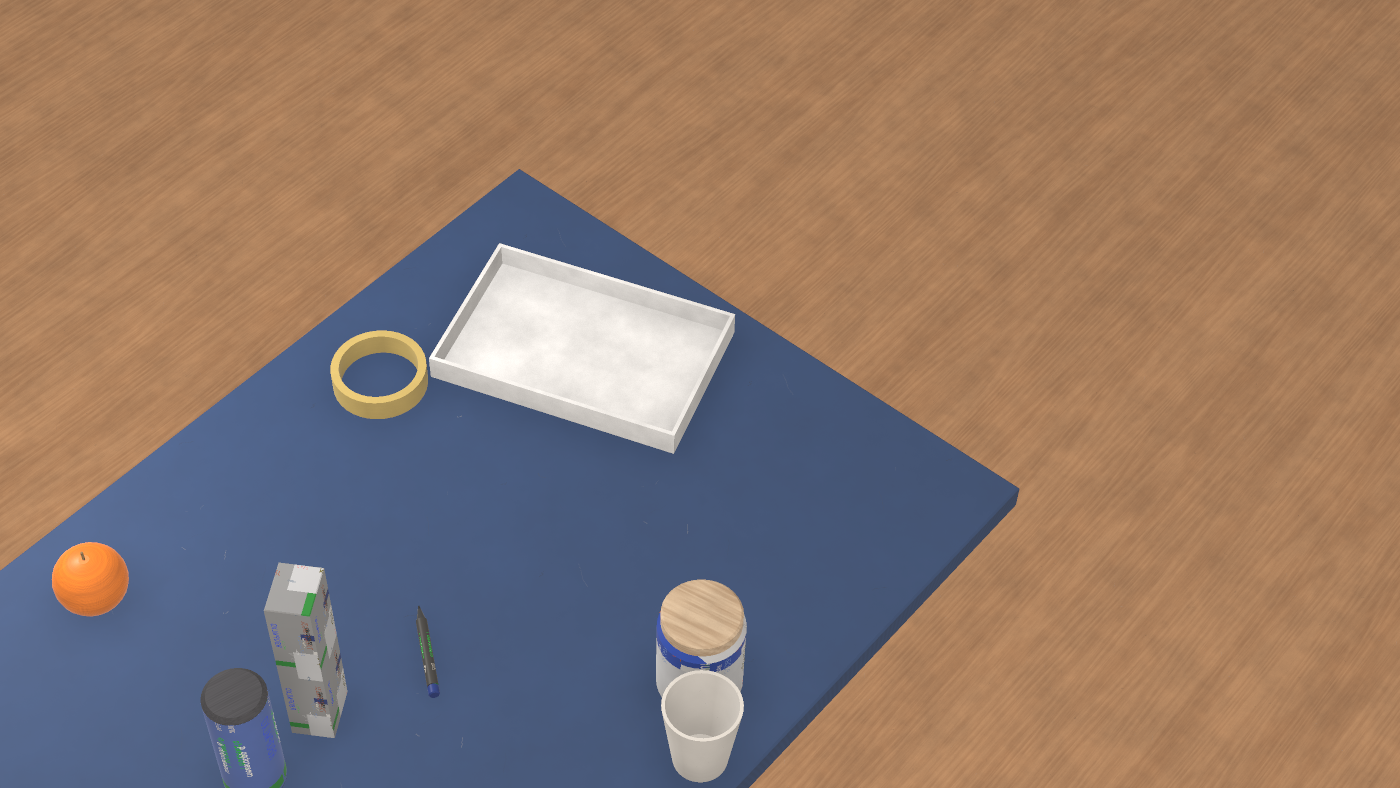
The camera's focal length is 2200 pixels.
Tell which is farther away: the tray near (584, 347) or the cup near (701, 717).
the tray

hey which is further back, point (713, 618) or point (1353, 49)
point (1353, 49)

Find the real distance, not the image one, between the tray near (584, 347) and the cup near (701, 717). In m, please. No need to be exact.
about 0.4 metres

